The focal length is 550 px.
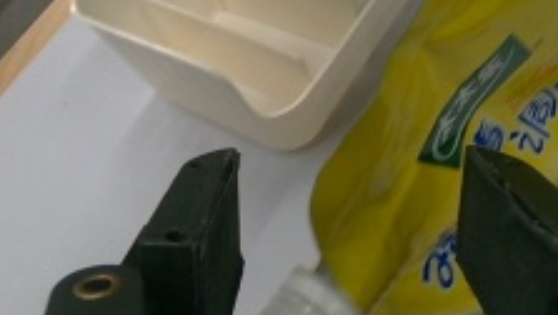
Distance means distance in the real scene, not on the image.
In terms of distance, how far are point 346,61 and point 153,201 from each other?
0.143 m

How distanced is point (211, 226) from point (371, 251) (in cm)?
3.8

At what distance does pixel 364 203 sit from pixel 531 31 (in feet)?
0.210

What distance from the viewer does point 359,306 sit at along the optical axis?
4.14 inches

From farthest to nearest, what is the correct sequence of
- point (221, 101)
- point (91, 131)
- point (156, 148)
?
1. point (91, 131)
2. point (156, 148)
3. point (221, 101)

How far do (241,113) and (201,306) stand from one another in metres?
0.221

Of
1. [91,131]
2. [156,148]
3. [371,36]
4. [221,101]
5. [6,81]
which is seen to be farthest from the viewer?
[6,81]

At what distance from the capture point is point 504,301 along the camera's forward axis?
8.2 centimetres

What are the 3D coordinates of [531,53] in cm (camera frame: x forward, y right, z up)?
(13.5, 6.4, 2.6)

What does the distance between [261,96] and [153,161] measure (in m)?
0.081

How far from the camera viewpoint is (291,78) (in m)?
0.301

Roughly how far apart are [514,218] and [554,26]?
78 mm

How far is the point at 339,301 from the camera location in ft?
0.339

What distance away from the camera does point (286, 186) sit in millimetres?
313

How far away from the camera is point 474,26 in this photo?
125 millimetres

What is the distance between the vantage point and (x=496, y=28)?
12.7 cm

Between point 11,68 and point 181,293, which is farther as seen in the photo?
point 11,68

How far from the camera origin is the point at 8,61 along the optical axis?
0.475 metres

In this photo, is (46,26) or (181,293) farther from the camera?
(46,26)

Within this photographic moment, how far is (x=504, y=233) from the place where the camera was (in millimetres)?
83

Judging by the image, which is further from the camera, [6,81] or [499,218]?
[6,81]

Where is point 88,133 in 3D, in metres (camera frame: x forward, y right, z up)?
(0.377, -0.130, 0.016)

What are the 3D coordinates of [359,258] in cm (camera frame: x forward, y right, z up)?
(10.5, 1.6, -2.0)
